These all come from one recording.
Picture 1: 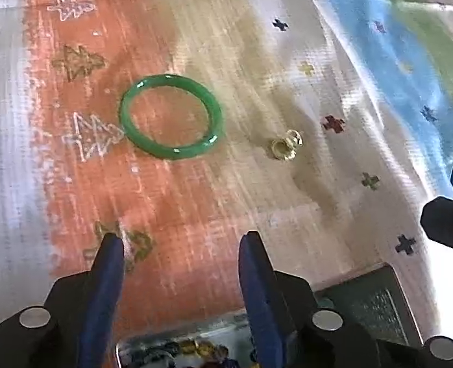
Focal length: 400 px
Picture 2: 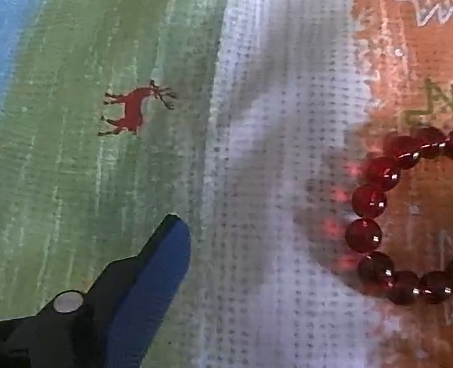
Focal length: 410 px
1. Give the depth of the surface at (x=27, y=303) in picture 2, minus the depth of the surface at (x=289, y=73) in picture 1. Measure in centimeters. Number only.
-17.0
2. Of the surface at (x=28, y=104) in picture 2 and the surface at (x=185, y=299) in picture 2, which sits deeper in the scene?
surface at (x=28, y=104) in picture 2
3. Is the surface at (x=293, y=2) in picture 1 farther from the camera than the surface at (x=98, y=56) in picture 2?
Yes
